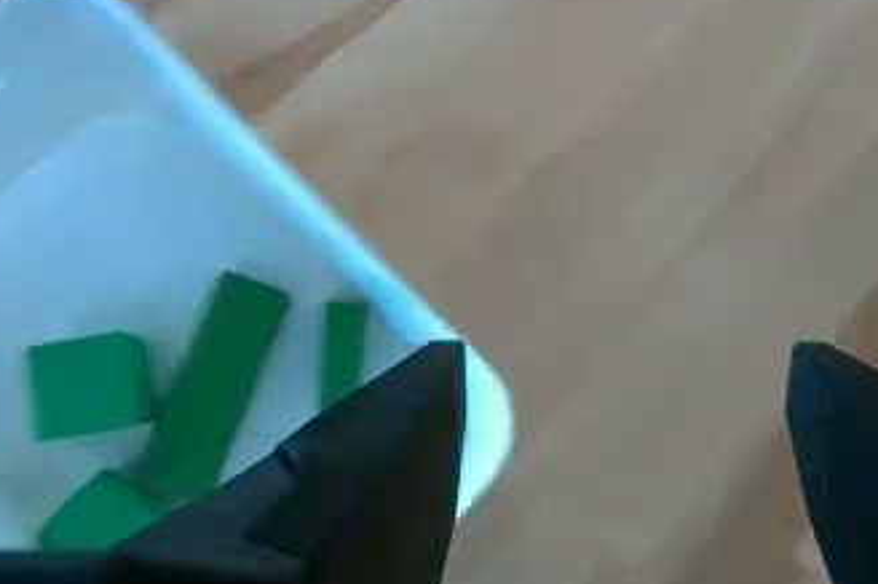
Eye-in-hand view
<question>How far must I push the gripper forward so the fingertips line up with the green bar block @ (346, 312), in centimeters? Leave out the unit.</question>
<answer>18.7</answer>
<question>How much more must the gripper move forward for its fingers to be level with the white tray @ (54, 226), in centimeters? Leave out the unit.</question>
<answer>19.3</answer>
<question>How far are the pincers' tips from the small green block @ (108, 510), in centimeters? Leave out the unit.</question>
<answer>23.2</answer>
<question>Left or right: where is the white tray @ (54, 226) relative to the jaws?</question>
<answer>left</answer>
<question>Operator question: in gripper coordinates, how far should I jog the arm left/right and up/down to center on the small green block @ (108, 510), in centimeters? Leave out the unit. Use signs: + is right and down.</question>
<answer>(-15.4, 11.8)</answer>
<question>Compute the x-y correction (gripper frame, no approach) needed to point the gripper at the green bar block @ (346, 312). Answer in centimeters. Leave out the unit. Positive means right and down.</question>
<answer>(-8.8, 7.7)</answer>
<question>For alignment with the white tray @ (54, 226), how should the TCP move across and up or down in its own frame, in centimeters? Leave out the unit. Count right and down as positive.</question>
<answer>(-19.2, 4.7)</answer>
